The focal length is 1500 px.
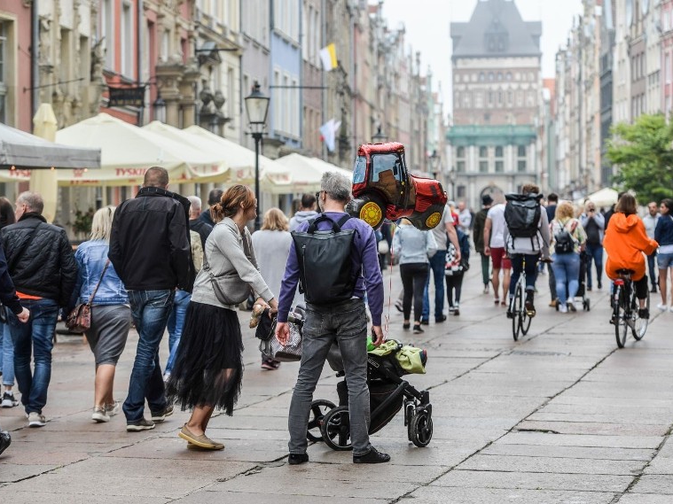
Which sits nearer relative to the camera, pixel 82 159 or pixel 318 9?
pixel 82 159

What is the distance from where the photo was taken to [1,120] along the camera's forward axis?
24523 millimetres

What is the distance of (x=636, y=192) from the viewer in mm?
63098

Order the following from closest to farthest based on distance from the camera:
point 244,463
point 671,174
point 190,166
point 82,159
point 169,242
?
point 244,463 → point 169,242 → point 82,159 → point 190,166 → point 671,174

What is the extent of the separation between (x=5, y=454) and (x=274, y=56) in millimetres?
42428

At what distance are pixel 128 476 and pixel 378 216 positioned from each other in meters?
2.35

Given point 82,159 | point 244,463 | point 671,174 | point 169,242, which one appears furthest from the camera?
point 671,174

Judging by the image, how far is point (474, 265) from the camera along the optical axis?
42.0m

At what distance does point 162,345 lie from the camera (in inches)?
677

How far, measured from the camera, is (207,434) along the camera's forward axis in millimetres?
10071

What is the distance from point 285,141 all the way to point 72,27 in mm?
24964

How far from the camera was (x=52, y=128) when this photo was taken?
1807 centimetres

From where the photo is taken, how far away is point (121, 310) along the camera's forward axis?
35.8 ft

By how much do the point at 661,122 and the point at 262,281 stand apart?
2131 inches

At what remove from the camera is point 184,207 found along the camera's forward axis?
1066cm

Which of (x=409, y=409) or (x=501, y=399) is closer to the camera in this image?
(x=409, y=409)

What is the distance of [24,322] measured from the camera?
10.3 metres

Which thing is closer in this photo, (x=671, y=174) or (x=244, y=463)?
(x=244, y=463)

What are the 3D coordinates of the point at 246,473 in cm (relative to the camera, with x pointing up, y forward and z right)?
(-125, 847, -51)

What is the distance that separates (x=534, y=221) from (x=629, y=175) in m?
45.1

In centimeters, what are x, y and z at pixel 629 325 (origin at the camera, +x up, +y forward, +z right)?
(-80, 1633, 319)

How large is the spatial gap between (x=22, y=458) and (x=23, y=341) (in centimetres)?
209

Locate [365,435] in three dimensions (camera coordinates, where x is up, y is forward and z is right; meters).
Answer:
(-1.07, 8.73, 0.17)
